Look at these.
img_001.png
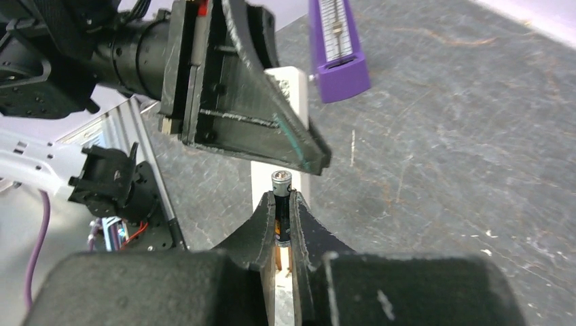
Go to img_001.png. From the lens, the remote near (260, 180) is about 193 mm away.
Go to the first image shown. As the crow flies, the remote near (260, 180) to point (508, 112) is 450 mm.
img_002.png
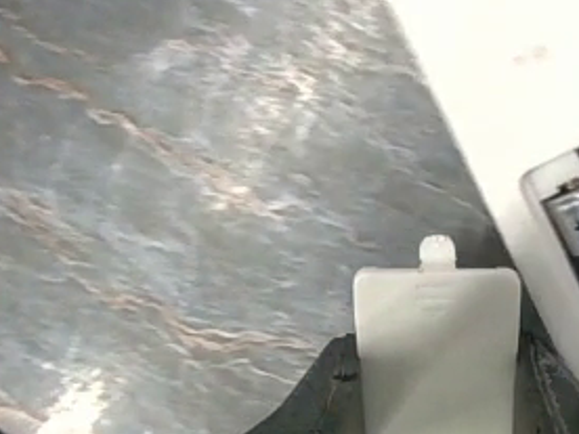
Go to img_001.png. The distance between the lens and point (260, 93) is 175 mm.
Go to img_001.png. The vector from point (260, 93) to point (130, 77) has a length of 102 mm.
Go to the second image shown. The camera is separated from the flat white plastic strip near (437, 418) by 136 mm.
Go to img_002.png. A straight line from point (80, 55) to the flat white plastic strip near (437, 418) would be 88 mm long.
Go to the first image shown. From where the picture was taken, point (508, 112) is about 449 mm away.
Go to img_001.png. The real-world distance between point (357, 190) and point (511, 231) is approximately 198 mm.
